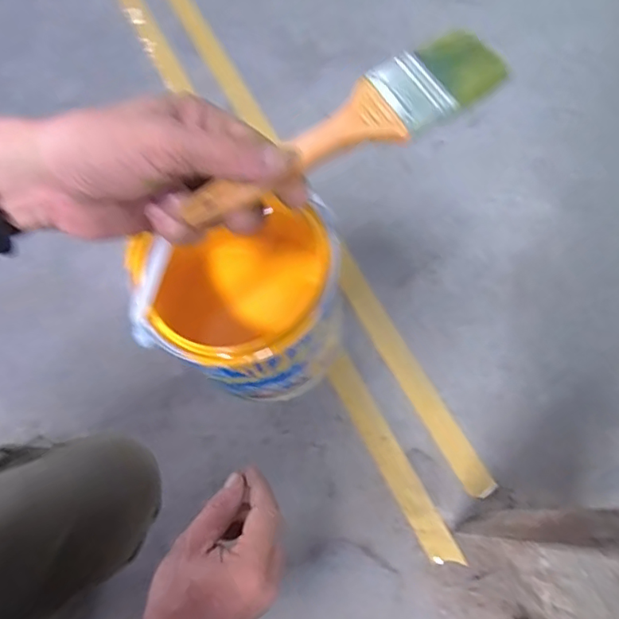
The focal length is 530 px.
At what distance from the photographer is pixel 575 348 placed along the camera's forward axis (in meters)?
0.94

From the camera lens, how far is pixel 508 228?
1.03 m

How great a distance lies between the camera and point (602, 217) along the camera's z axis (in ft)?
3.46

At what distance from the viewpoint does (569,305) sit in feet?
3.21

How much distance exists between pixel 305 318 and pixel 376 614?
1.982 feet

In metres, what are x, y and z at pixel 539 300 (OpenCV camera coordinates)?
(0.427, -0.017, 0.977)

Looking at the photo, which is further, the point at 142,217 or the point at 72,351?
the point at 72,351

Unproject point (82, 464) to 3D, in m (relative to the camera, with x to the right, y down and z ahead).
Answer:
(-0.210, 0.143, 0.486)

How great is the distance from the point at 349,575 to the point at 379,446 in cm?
19.9

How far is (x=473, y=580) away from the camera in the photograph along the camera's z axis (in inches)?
30.30

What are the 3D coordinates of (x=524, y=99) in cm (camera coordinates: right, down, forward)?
(47.0, -45.8, 115.1)

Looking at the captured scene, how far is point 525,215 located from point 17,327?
38.74 inches

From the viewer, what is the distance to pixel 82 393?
90.5 cm

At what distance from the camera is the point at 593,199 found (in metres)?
1.07

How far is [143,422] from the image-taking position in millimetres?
873

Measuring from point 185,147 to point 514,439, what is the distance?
0.79 m

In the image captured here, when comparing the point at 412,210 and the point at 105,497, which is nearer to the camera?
the point at 105,497

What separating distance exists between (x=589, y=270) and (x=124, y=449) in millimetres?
896

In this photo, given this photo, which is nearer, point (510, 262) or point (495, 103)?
point (510, 262)

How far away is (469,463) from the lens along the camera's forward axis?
33.51 inches

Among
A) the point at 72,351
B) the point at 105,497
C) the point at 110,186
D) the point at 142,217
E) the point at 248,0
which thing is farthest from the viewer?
the point at 248,0

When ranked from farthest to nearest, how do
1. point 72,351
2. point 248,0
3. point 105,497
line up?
point 248,0 → point 72,351 → point 105,497

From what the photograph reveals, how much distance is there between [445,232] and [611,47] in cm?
65.8
